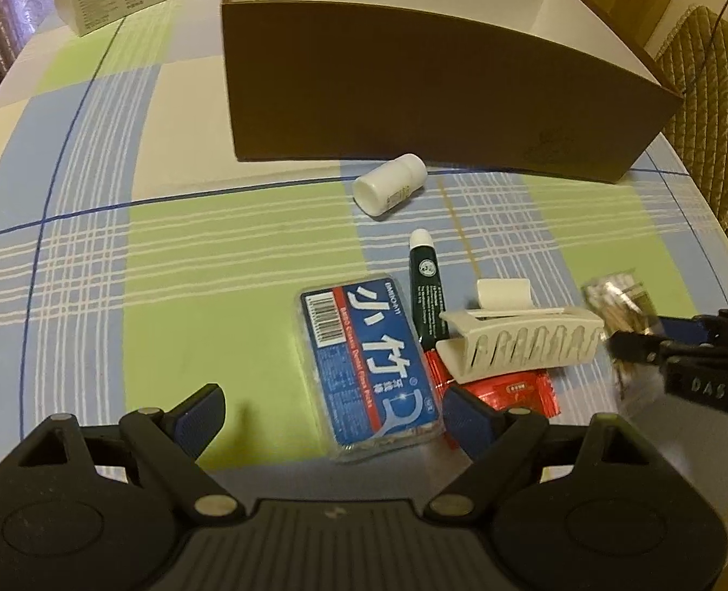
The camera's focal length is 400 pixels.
- Please tell me the depth of the blue floss pick box near x=365, y=364 as seen from the camera. Report lengths in mm. A rough figure will do. Just the number.
= 181
- I'd like the distance from the camera to the spot at x=282, y=34. Report lengths in mm. A rough figure will do. Just the number.
= 175
- In terms of depth, which comes first from the camera: the spot at x=279, y=135 or the spot at x=570, y=12?
= spot at x=279, y=135
- Which is the more faraway one, the spot at x=401, y=250 or the spot at x=632, y=237?
= spot at x=632, y=237
- Which one is deeper in the image, the spot at x=297, y=277 or the spot at x=351, y=158?
= spot at x=351, y=158
